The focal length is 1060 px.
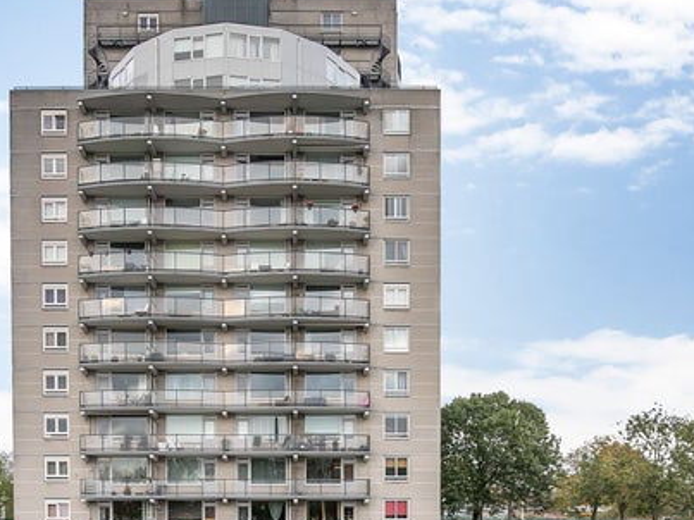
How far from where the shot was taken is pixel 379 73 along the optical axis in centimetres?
7208

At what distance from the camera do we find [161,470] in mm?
60166

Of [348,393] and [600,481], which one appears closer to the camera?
[348,393]

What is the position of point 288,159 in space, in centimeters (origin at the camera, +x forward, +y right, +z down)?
(6337, -351, -601)

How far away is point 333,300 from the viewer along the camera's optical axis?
61.5 m

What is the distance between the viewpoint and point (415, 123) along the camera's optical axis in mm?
64002

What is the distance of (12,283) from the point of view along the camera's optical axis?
6097 cm

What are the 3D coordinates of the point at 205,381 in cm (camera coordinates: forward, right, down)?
(6130, -825, 709)

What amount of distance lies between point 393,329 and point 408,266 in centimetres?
388

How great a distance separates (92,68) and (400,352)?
97.0 ft

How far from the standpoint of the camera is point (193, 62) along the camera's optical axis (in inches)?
2579

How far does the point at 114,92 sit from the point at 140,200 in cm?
652

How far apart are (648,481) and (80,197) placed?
4041cm

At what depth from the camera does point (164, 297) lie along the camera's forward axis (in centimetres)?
6172

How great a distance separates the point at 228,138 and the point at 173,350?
12.9 m

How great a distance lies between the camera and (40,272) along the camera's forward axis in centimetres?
6118

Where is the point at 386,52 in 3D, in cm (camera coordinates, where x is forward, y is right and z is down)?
(7273, 264, -1405)

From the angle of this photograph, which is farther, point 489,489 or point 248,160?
point 489,489

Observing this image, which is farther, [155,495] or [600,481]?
[600,481]

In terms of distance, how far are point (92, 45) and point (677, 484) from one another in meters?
48.3

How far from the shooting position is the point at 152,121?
203 feet
